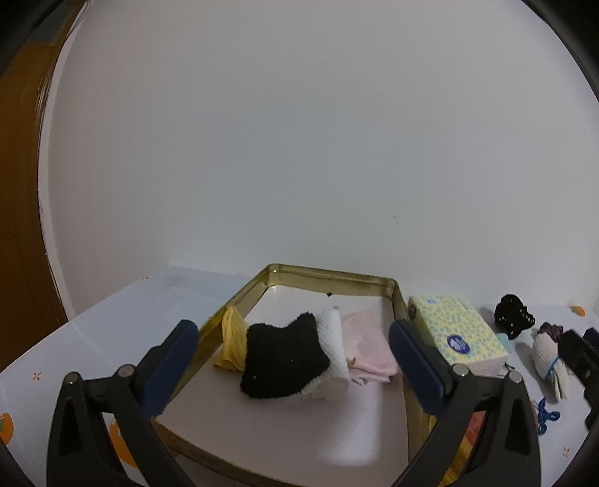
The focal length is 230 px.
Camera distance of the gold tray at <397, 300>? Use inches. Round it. 11 in
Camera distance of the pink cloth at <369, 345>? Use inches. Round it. 8 in
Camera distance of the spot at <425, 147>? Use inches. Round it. 11 in
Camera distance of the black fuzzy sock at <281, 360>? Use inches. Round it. 7 in
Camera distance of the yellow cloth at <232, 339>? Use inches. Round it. 8 in
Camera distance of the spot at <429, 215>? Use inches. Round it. 12 in
